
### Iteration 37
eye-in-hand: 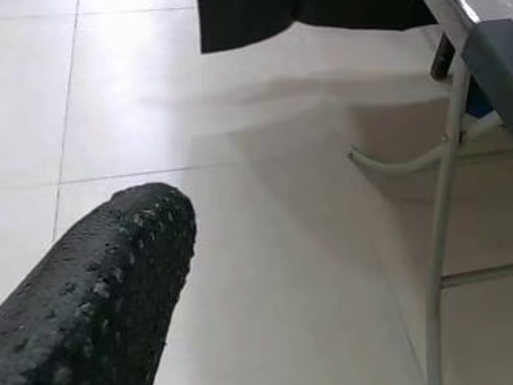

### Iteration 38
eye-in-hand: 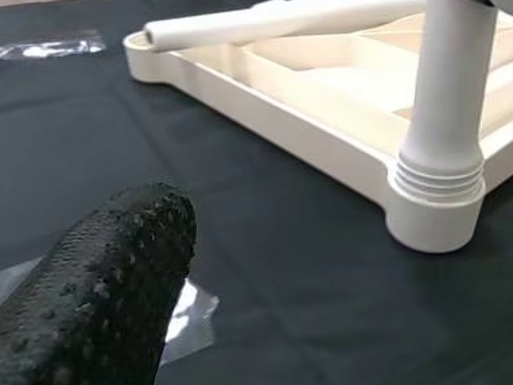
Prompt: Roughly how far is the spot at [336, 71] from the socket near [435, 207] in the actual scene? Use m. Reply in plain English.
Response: My estimate is 0.248m.

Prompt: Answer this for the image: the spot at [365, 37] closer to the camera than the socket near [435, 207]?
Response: no

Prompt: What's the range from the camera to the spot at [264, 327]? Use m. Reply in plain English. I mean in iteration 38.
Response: Roughly 0.273m from the viewpoint.

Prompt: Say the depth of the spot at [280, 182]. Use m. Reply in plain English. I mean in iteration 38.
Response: Roughly 0.368m from the viewpoint.

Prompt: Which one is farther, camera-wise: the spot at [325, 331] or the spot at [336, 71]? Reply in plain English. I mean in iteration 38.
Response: I'd go with the spot at [336, 71].

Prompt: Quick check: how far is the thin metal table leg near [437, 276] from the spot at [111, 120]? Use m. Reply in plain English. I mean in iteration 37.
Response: approx 0.692m

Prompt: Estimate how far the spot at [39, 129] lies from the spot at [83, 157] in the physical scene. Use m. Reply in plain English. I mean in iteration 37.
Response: Somewhere around 0.121m.

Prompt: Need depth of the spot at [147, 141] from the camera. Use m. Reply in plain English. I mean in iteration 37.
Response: The depth is 1.085m.

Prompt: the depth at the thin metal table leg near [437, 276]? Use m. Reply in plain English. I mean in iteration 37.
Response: 0.785m or so.

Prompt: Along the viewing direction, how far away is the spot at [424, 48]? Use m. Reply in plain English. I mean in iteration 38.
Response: The depth is 0.250m.

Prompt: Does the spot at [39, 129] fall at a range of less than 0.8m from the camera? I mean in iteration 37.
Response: no

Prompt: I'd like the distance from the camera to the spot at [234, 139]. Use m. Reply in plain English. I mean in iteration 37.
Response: It's 1.087m away.

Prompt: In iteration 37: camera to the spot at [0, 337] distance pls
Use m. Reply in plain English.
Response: Close to 0.064m.

